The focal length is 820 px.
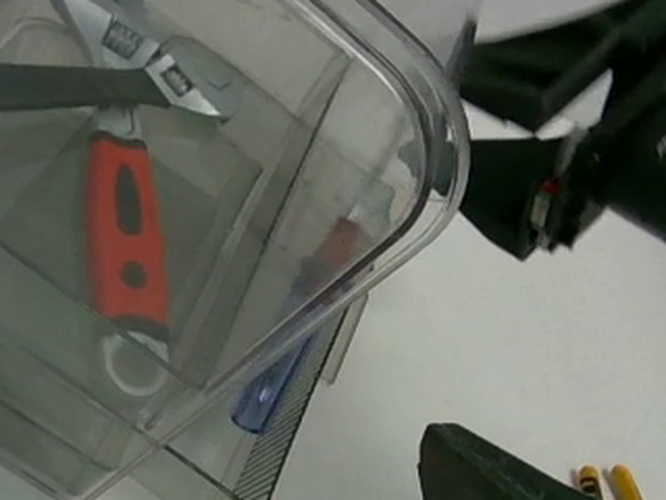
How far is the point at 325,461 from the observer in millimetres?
511

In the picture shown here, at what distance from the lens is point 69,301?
31.3 centimetres

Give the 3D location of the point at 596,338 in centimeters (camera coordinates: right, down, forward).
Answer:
(22.6, 7.9, 74.2)

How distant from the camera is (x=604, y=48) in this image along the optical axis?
367 mm

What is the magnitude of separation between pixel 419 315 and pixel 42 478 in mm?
329

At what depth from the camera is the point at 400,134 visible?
0.215m

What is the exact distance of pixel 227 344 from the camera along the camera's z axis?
314 millimetres

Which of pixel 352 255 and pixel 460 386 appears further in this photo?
pixel 460 386

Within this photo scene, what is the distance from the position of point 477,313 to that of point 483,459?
1.826 feet

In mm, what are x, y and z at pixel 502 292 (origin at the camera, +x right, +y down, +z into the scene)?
(138, 37, 703)

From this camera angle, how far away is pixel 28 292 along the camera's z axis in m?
0.312

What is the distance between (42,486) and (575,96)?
1.005 ft

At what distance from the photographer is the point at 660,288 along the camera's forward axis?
84.2 centimetres

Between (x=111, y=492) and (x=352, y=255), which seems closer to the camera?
(x=352, y=255)

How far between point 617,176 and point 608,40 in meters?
0.056

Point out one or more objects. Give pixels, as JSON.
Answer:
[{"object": "black-handled wrench", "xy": [26, 86]}, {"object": "red-handled adjustable wrench", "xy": [127, 234]}]

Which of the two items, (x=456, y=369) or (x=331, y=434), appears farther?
(x=456, y=369)

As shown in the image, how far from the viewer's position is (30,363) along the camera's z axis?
0.333m
